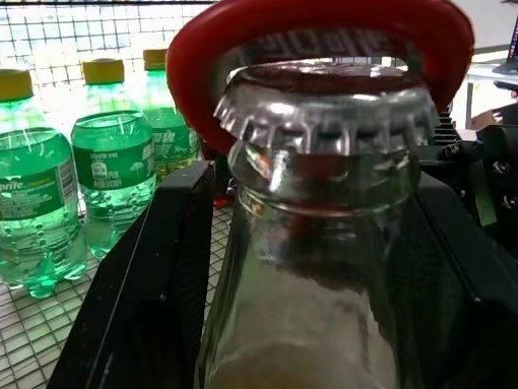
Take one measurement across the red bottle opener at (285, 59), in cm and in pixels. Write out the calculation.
Real size ≈ 5.0 cm
Opposite edges: (169, 83), (469, 23)
Size in the image = √((469 - 169)² + (83 - 23)²) = 306 px
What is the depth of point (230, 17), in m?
0.059
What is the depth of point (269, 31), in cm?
6.2
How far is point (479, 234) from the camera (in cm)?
6.8
